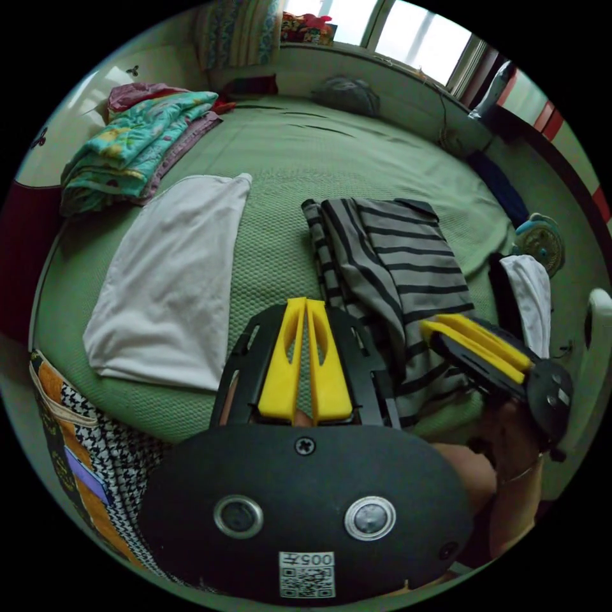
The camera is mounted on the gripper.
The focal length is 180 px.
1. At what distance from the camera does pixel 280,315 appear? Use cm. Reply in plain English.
Roughly 10.5 cm.
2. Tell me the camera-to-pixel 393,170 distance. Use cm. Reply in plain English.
Around 35.1 cm.
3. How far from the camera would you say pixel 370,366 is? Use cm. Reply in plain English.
The depth is 7.8 cm.
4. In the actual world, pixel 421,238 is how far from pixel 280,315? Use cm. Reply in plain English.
Roughly 26.7 cm.
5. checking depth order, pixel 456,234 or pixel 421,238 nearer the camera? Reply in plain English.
The nearer one is pixel 421,238.
